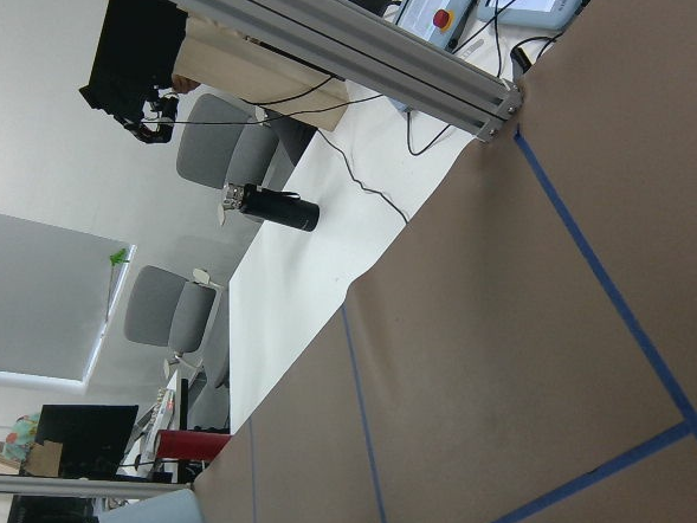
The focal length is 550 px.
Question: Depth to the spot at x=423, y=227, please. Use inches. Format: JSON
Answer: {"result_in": 31}

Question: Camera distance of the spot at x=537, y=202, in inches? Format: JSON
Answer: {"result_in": 23}

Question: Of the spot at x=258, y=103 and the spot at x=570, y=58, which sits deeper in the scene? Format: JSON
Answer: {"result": "spot at x=258, y=103"}

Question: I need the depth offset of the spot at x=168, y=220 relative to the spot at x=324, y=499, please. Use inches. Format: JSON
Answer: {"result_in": 89}

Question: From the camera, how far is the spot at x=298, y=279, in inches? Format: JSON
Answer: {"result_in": 59}

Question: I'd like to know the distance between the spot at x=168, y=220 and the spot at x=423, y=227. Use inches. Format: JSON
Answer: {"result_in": 105}

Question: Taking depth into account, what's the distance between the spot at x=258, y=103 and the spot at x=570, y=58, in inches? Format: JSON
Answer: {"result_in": 34}

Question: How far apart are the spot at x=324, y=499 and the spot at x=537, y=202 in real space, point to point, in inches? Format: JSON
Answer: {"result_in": 24}

